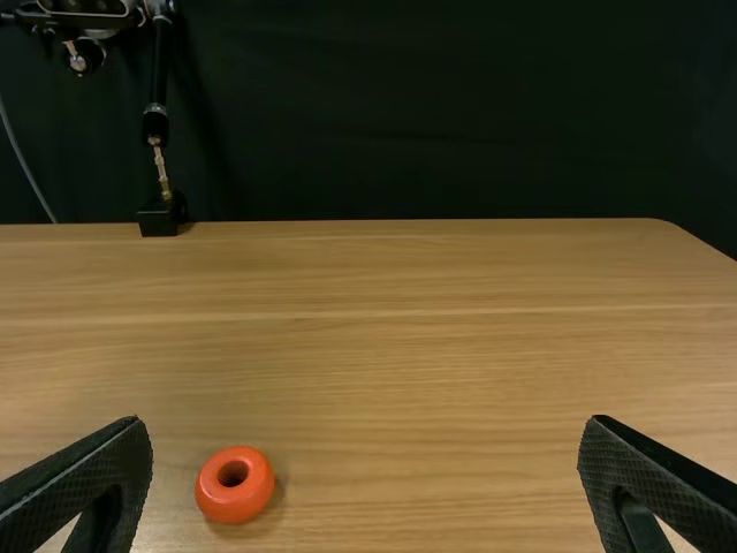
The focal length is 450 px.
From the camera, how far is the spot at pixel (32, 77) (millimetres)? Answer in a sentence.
From the viewpoint of this photo, the spot at pixel (32, 77) is 632mm away.
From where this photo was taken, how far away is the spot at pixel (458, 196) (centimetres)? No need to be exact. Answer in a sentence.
In this image, the depth of the spot at pixel (458, 196) is roughly 70cm.
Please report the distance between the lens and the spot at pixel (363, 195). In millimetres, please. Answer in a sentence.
In this image, the depth of the spot at pixel (363, 195) is roughly 700mm.
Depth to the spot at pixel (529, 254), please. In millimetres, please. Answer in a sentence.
The spot at pixel (529, 254) appears at a camera distance of 538mm.
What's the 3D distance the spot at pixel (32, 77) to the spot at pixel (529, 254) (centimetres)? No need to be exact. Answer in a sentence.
The vector from the spot at pixel (32, 77) to the spot at pixel (529, 254) has a length of 73cm.
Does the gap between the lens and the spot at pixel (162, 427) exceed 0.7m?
No.
